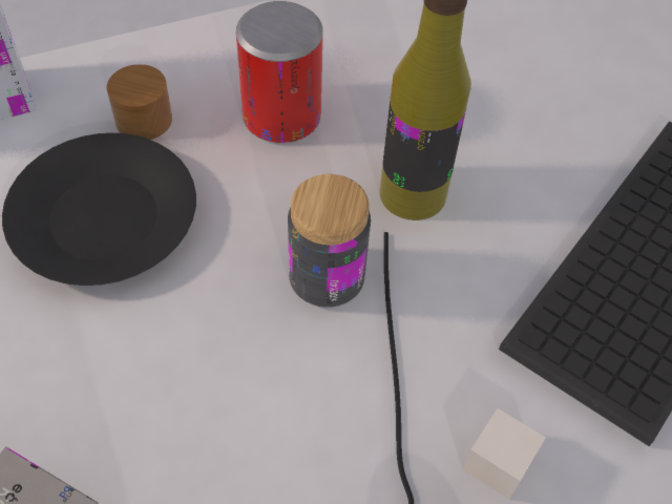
Depth of the surface at column 440, row 47 from the viewer?
(1) 99.3 cm
(2) 62.3 cm
Answer: 2
hey which is further back, the jar near column 328, row 239 or the cylinder near column 140, row 101
(1) the cylinder
(2) the jar
Answer: 1
Give me the depth of the can near column 280, row 70.
(1) 73.3 cm
(2) 21.5 cm
(3) 39.7 cm
Answer: 1
distance camera the surface at column 357, row 27
(1) 90.5 cm
(2) 170.6 cm
(3) 48.1 cm
(4) 25.5 cm
Answer: 1
For this photo, is the surface at column 504, row 466 or the surface at column 590, row 247 closer to the camera?
(1) the surface at column 504, row 466
(2) the surface at column 590, row 247
Answer: 1
How far into the scene is the surface at column 237, row 272, counting from the camera?
(1) 73.1 cm
(2) 284.3 cm
(3) 144.2 cm
(4) 37.1 cm
Answer: 1
